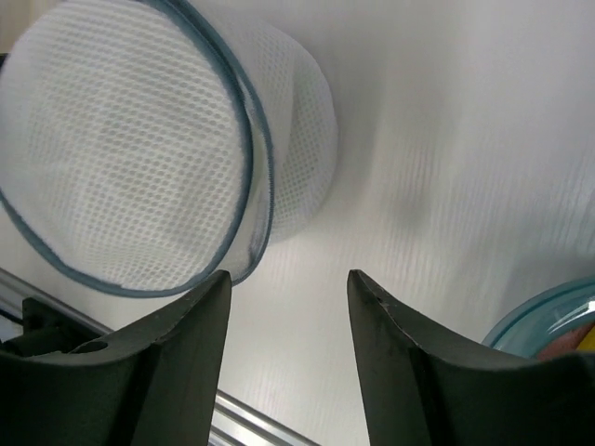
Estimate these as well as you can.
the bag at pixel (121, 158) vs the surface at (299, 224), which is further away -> the surface at (299, 224)
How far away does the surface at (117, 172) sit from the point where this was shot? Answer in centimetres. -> approx. 18.7 cm
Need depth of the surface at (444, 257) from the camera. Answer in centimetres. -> approx. 24.8 cm
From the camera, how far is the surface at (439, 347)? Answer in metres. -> approx. 0.074 m
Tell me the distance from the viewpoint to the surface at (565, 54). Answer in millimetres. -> approx. 201 mm
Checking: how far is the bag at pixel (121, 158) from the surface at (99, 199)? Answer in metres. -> approx. 0.027 m
